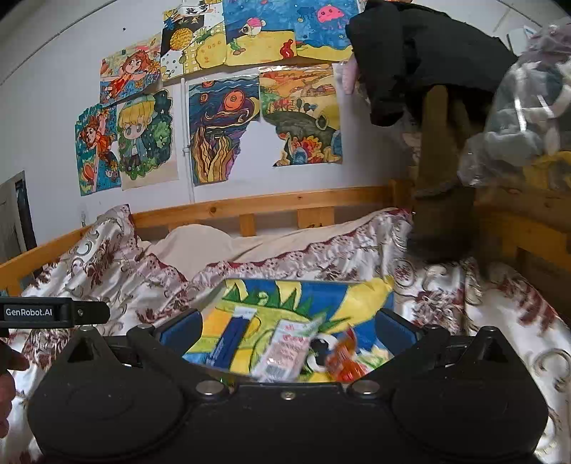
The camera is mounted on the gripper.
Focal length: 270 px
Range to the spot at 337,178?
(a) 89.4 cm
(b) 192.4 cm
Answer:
a
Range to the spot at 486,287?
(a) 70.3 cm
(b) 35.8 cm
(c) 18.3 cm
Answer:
b
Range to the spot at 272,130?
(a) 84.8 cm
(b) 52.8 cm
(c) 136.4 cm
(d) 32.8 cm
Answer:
a
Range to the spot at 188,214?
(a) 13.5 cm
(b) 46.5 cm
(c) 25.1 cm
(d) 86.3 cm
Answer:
d
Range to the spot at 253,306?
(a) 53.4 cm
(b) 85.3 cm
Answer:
a
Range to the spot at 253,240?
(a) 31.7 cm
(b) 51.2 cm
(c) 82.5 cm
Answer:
c
